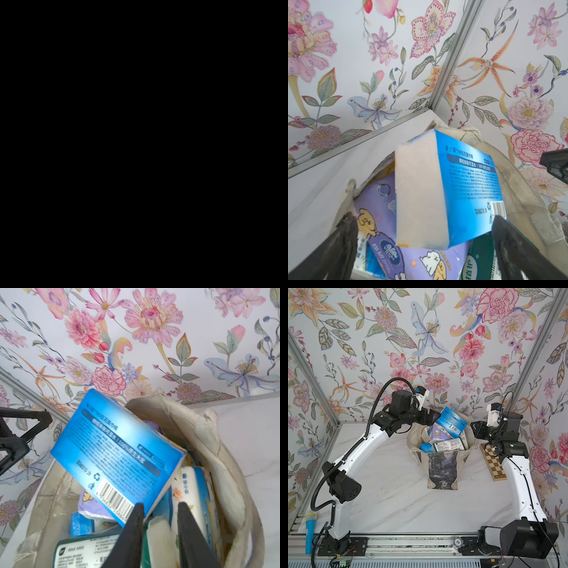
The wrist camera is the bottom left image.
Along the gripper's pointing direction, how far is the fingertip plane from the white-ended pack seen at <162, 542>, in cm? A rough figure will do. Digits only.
3
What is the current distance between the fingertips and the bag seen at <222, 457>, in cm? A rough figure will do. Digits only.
10
